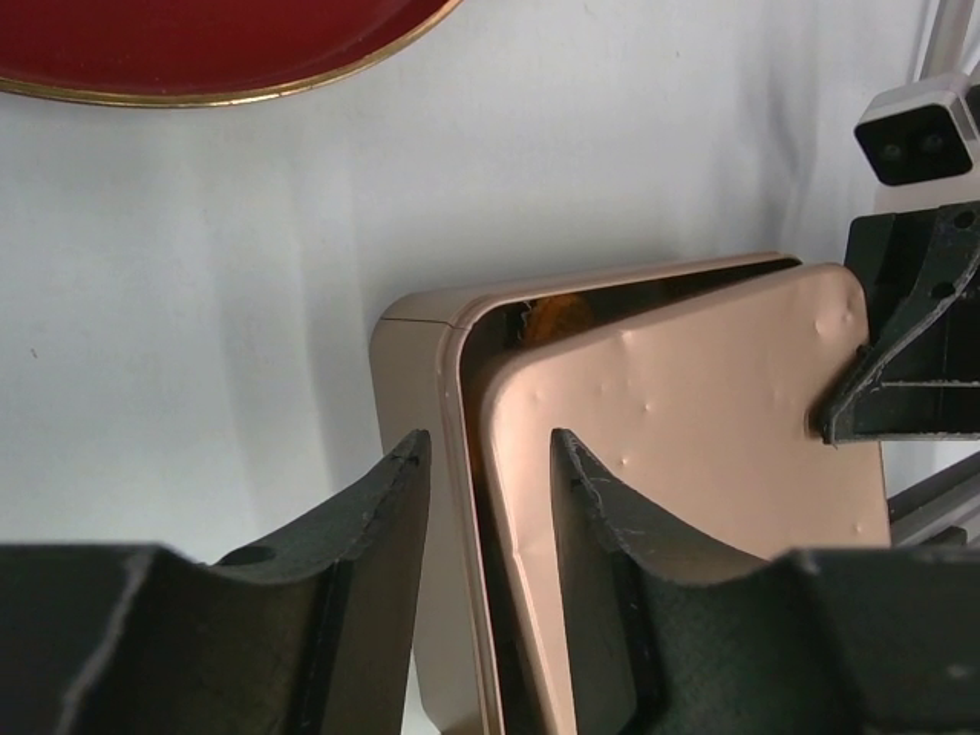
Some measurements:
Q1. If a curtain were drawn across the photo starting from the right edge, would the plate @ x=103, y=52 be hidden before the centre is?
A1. no

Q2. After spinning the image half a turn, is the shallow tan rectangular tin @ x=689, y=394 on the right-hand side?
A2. no

